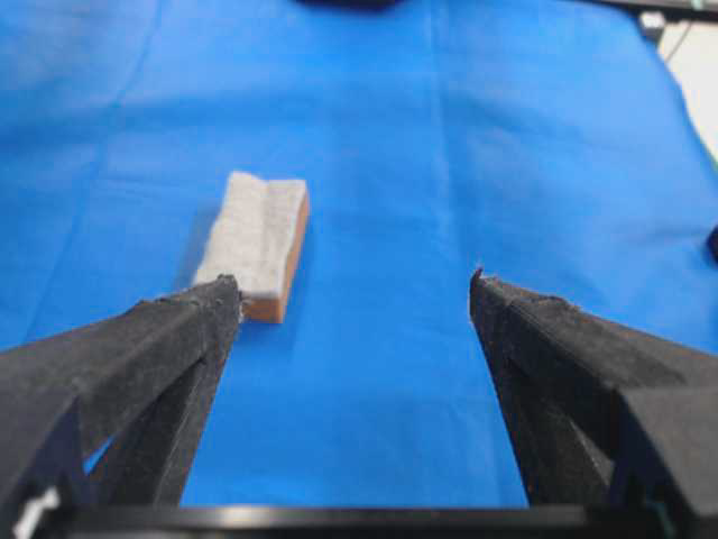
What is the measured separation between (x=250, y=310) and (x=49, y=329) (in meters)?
0.120

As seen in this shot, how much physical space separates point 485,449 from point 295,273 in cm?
16.6

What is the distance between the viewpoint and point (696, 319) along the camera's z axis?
0.458 meters

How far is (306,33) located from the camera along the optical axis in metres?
0.658

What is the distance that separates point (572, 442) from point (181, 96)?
51.9cm

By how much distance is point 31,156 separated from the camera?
0.526 m

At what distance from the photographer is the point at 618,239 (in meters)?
0.506

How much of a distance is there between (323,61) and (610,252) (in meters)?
0.298

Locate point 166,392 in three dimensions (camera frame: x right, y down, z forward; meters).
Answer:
(-0.035, 0.025, 0.138)

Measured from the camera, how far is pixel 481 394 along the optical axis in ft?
1.362

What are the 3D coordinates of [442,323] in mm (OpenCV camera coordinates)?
(60, 37, 450)

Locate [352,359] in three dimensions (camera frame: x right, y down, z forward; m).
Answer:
(0.004, 0.057, 0.429)

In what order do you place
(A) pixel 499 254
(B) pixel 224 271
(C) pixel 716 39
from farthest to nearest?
1. (C) pixel 716 39
2. (A) pixel 499 254
3. (B) pixel 224 271

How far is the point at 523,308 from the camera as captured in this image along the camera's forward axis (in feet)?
0.433

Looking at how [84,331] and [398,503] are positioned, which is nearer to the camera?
[84,331]

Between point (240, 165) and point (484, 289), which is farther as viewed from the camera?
point (240, 165)

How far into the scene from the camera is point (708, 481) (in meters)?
0.087

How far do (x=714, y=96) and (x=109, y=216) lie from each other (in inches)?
21.15

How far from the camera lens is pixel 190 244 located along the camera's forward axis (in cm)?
48.3

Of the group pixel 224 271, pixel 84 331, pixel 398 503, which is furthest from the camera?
pixel 224 271

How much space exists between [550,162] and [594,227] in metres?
0.074

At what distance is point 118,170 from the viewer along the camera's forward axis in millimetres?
525
